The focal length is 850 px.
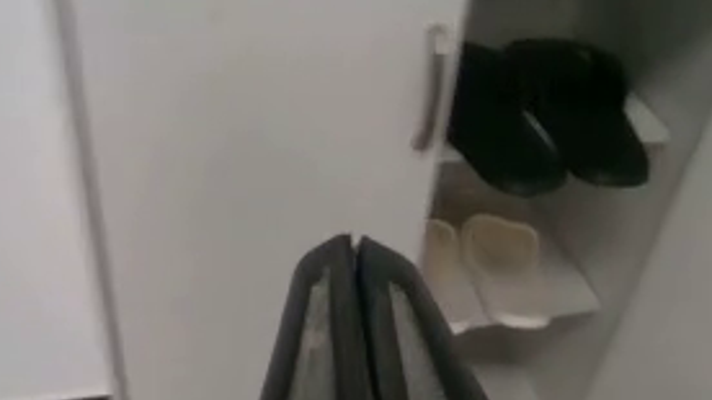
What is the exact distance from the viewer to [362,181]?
63.6 cm

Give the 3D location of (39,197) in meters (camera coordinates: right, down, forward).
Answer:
(-0.345, -0.003, 0.912)

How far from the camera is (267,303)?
68.4 cm

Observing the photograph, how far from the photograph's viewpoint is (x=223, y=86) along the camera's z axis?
55.3 centimetres

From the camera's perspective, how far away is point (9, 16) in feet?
2.601

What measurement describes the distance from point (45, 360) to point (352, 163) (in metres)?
0.631

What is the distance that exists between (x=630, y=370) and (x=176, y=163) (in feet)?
1.791

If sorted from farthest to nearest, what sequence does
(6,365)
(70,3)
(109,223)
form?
(6,365) → (109,223) → (70,3)

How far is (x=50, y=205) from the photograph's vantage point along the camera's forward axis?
0.923 m

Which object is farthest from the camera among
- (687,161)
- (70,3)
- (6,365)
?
(6,365)

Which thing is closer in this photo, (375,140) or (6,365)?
(375,140)

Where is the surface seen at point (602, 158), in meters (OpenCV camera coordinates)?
(0.206, -0.033, 0.743)

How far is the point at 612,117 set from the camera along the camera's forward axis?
0.795 meters

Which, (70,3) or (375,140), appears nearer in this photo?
(70,3)

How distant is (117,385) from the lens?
67.2 centimetres

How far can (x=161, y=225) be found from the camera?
604mm

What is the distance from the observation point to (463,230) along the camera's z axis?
3.188 ft

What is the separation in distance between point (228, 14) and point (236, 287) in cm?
22.7

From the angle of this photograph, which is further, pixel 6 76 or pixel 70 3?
pixel 6 76

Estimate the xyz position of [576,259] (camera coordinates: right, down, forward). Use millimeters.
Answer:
(253, 70, 1003)

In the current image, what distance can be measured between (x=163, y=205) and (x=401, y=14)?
0.204 m

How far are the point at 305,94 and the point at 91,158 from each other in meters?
0.147
